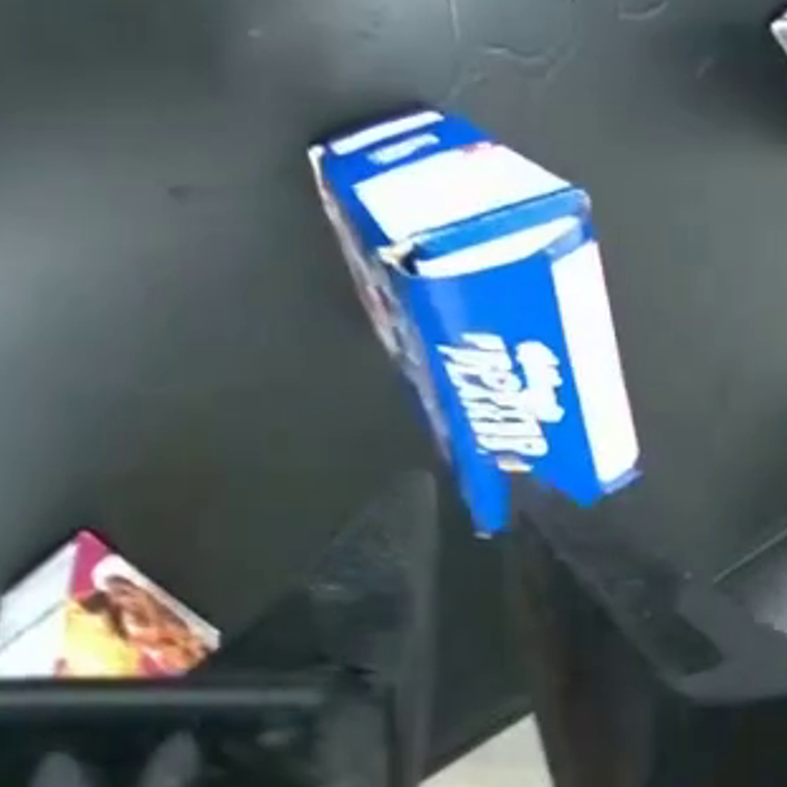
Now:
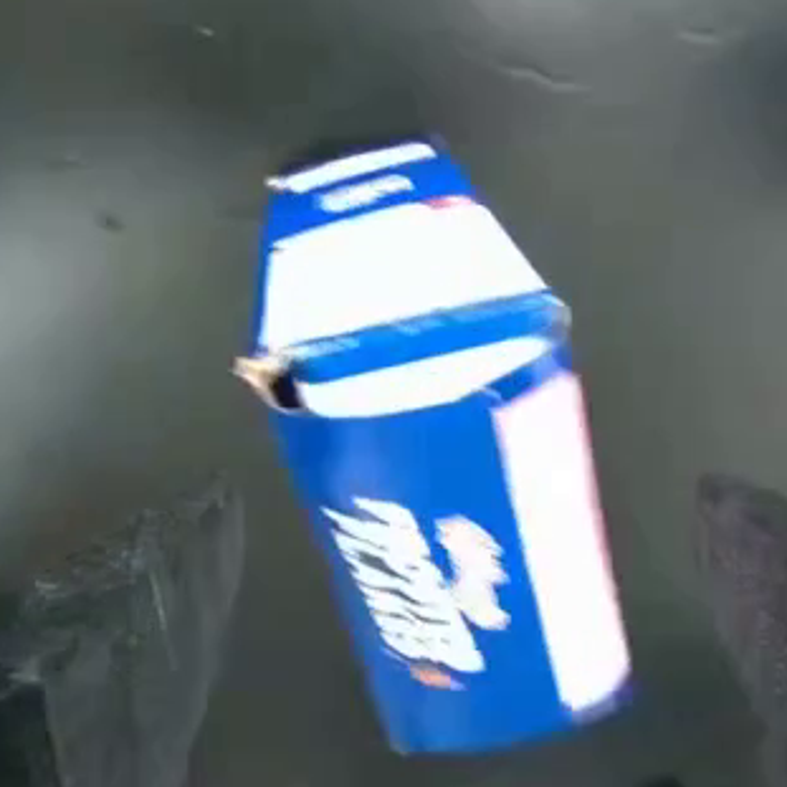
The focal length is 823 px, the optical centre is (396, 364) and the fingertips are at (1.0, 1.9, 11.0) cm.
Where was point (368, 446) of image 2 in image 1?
[471, 295]
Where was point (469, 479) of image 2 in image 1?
[536, 312]
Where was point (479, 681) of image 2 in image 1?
[543, 462]
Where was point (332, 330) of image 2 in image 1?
[436, 224]
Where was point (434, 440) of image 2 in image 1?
[514, 286]
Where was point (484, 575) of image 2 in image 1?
[547, 381]
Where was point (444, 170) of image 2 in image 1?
[462, 126]
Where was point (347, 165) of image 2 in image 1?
[378, 131]
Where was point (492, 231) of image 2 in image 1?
[517, 160]
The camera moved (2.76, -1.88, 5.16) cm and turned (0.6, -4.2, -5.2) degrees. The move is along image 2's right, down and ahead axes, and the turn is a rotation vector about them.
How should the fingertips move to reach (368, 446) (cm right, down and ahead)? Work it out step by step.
Same point in image 1: (471, 295)
Lens distortion: small
Without the rotation = (471, 295) rotated by (-0.6, 4.2, 5.2) degrees = (538, 313)
Shift in x = 538 − 368 = 170 px
Pixels from centre = 538 − 396 = 142 px
Depth = (focal length × move right − pixels from centre × move ahead) ÷ shift = (823 × 2.76 − 142 × 5.16) ÷ 170 = (2271.48 − 732.72) ÷ 170 = 1538.76 ÷ 170 = 9.1 cm
Right of the camera = (x − centre x) × depth ÷ focal length = (368 − 396) × 9.1 ÷ 823 = -0.3 cm
Down from the camera = (y − centre y) × depth ÷ focal length = (446 − 364) × 9.1 ÷ 823 = 0.9 cm
Offset = (right, down, depth) − fingertips = (-0.3, 0.9, 9.1) − (1.0, 1.9, 11.0) = (-1.3, -1.0, -1.9) cm
Would the fingertips close on that exact spot? maybe
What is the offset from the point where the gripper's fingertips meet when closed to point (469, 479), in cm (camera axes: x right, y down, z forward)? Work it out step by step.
Same point in image 1: (536, 312)
Lens distortion: small
Without the rotation = (536, 312) rotated by (-0.6, 4.2, 5.2) degrees = (603, 336)
Shift in y = 336 − 479 = -143 px
Pixels from centre = 336 − 364 = -28 px
Depth = (focal length × move down − pixels from centre × move ahead) ÷ shift = (823 × (-1.88) − (-28) × 5.16) ÷ (-143) = (-1547.24 − (-144.48)) ÷ (-143) = -1402.76 ÷ (-143) = 9.8 cm
Right of the camera = (x − centre x) × depth ÷ focal length = (469 − 396) × 9.8 ÷ 823 = 0.9 cm
Down from the camera = (y − centre y) × depth ÷ focal length = (479 − 364) × 9.8 ÷ 823 = 1.4 cm
Offset = (right, down, depth) − fingertips = (0.9, 1.4, 9.8) − (1.0, 1.9, 11.0) = (-0.1, -0.5, -1.2) cm
Would the fingertips close on that exact spot? yes
